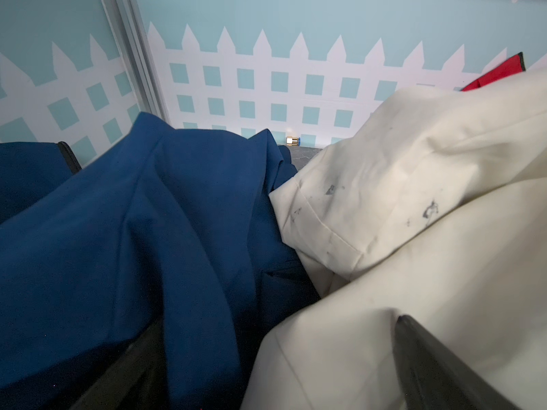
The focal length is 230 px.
Pixel x=81, y=42 further away than pixel x=359, y=260? True or false?
Answer:
True
Work out how far pixel x=314, y=119 is from pixel x=81, y=42.
Answer:
~35.8 centimetres
What's the camera depth reading for pixel x=345, y=254?
Answer:
~9.7 centimetres
Say the depth of pixel x=152, y=49.
Answer:
~39.0 centimetres
I want to know how far pixel x=314, y=119 is from the camera.
Answer:
~42.3 centimetres
Pixel x=348, y=100 is less than 88 centimetres from camera, true? True or false?
Answer:
True
i need the depth for pixel x=99, y=23
Answer:
~33.6 centimetres
